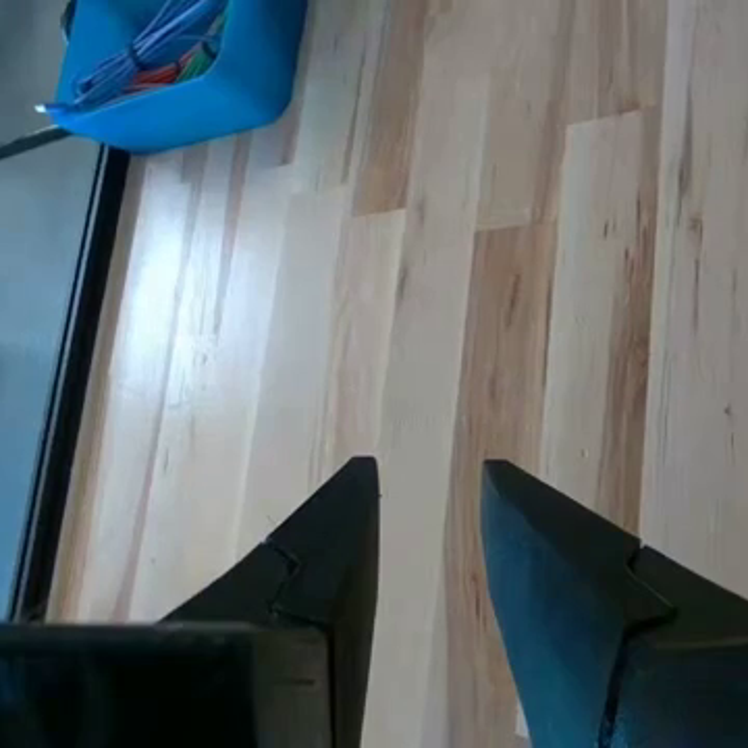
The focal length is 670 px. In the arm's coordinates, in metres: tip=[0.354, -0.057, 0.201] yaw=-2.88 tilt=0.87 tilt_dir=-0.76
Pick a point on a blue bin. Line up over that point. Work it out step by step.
Blue bin: pixel (225, 102)
Where the gripper would land: (655, 577)
Error right in the image ≈ -0.205 m
Error up in the image ≈ 0.299 m
Image right, in the arm's axes = (cos(yaw), sin(yaw)) = (cos(-2.88), sin(-2.88)) = (-0.966, -0.259)
Image up, in the arm's axes = (-sin(yaw), cos(yaw)) = (0.259, -0.966)
Move = error right × image right + error up × image up = -0.205 × (-0.966, -0.259) + 0.299 × (0.259, -0.966) = (0.275, -0.236) m
Goal = tip + move = (0.354, -0.057) + (0.275, -0.236) = (0.629, -0.293) m
Distance to move = √(0.275² + (-0.236)²) = 0.362 m
Lined up to begin with (within 0.02 m)? 0.362 ≥ 0.02, so no
